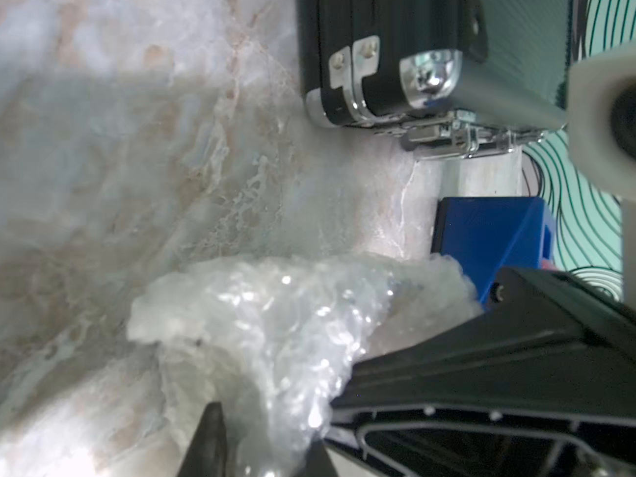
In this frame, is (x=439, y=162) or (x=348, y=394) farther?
(x=439, y=162)

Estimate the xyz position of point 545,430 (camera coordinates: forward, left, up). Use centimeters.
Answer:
(10.0, -5.7, -4.6)

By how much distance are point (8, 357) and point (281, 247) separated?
0.348ft

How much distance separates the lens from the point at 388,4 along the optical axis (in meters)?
0.12

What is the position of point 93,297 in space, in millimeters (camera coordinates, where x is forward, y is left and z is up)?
(93, 70, -18)

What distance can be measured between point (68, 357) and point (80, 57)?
8.5 cm

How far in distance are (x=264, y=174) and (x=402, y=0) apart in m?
0.08

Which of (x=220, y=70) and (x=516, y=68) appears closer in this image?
(x=220, y=70)

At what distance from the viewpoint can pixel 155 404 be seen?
0.11m

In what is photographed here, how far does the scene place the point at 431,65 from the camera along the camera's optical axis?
0.12m

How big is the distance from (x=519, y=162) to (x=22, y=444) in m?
0.56

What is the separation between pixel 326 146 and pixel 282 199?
42 mm

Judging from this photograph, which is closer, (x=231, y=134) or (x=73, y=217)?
(x=73, y=217)

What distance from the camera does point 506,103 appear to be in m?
0.19

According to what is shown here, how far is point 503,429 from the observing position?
10.2 centimetres

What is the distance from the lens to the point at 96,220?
92 millimetres

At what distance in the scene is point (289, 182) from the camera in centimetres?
15.7

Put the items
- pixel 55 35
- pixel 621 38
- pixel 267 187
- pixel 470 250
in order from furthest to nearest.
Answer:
pixel 621 38, pixel 470 250, pixel 267 187, pixel 55 35

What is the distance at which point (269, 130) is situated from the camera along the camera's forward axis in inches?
5.70

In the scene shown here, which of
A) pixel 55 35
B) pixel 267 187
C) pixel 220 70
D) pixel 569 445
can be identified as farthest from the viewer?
pixel 267 187

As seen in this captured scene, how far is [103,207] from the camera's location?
0.09 metres

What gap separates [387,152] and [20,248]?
20.0 cm

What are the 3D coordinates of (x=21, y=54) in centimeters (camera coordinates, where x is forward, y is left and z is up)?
(7.4, 8.0, 4.7)
